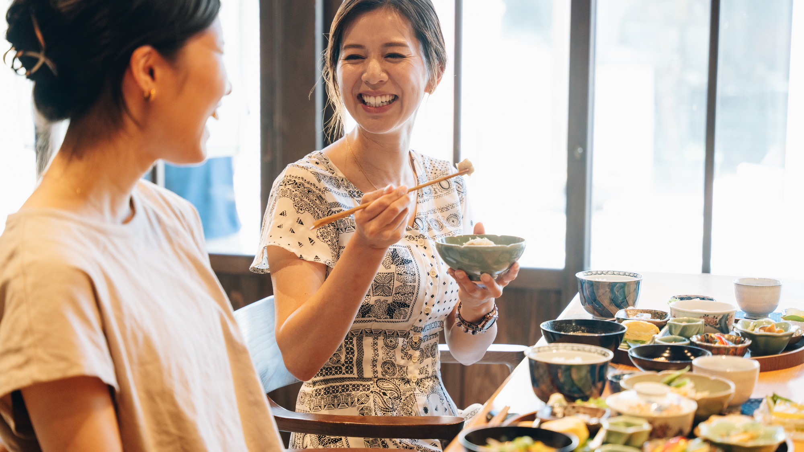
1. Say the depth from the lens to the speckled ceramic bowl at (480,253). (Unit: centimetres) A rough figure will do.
124 centimetres.
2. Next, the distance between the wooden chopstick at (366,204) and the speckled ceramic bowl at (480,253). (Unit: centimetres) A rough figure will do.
Just about 16 centimetres.
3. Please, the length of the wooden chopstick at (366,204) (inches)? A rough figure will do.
Around 9 inches long.
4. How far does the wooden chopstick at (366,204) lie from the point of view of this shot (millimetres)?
Around 1254 millimetres.
